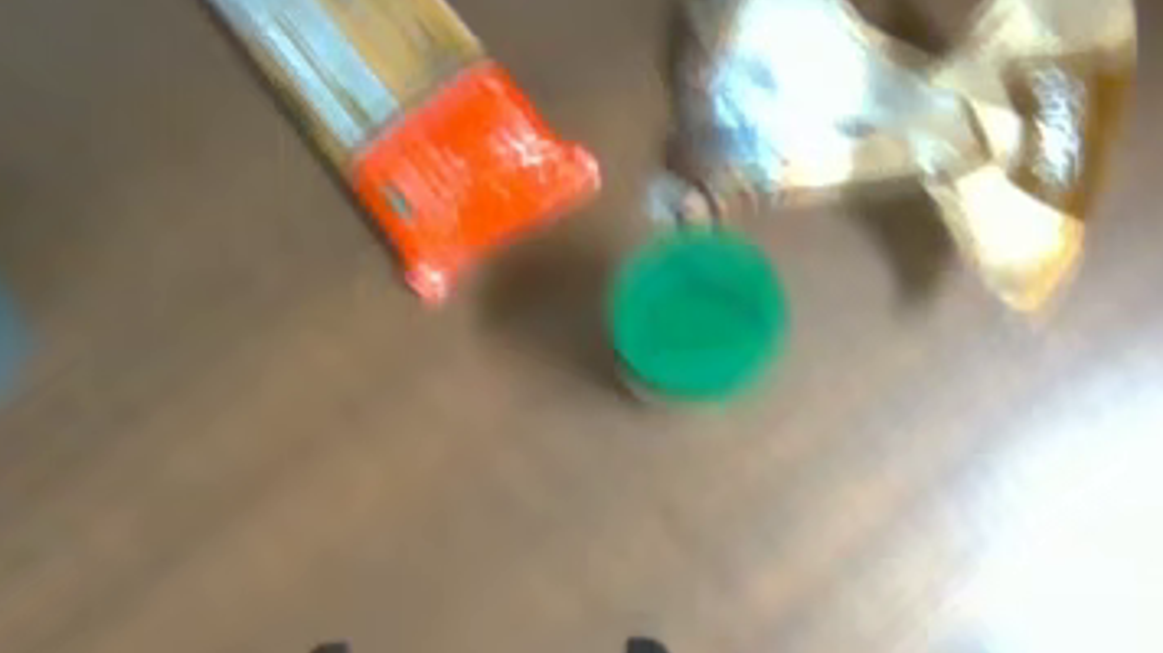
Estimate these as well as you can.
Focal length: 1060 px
If the orange pasta packet at (338, 14) were pushed toward the right edge of the photo, would it get horizontally farther from the green-lidded jar? Answer: no
Suppose wrapping paper unrolled sideways across the frame reached the orange pasta packet at (338, 14) first and the green-lidded jar second. Which edge, left or right, did it start at? Answer: left
If a scanner read this picture from top to bottom, which of the green-lidded jar or the orange pasta packet at (338, 14) would get scanned first? Answer: the orange pasta packet
If y grows downward from the top of the photo, does the green-lidded jar have a smaller y than the orange pasta packet at (338, 14)? Answer: no
